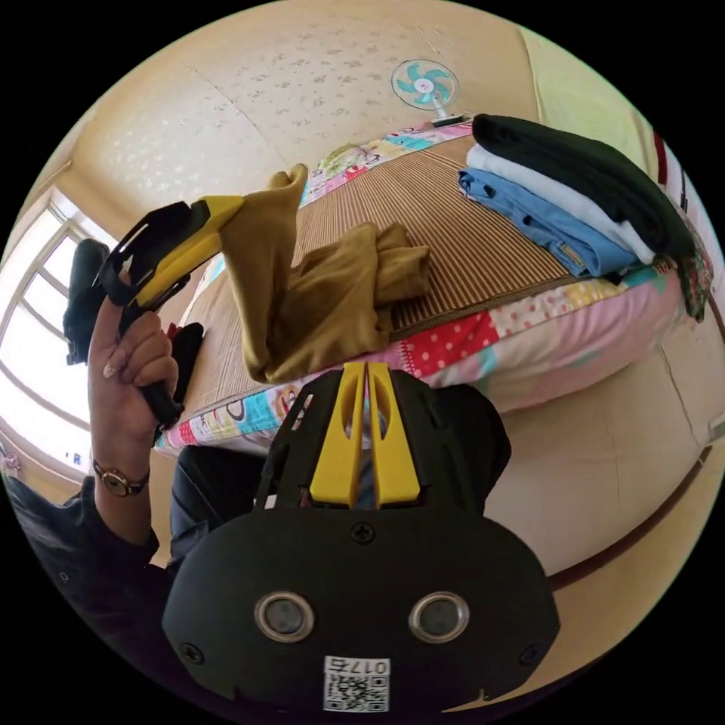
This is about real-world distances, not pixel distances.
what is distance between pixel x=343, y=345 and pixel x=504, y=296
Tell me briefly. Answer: Estimated: 25.2cm.
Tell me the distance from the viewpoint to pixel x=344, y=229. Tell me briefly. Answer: Depth: 57.4cm.
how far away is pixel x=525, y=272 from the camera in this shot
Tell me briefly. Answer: Maybe 25.6cm.
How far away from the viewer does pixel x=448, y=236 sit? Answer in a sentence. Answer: It's about 36.1cm away.
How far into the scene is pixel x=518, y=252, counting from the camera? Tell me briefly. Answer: Roughly 27.4cm from the viewpoint.
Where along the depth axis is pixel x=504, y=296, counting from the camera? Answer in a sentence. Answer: Its depth is about 25.9cm.
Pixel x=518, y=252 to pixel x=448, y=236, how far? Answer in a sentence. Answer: My estimate is 14.6cm.
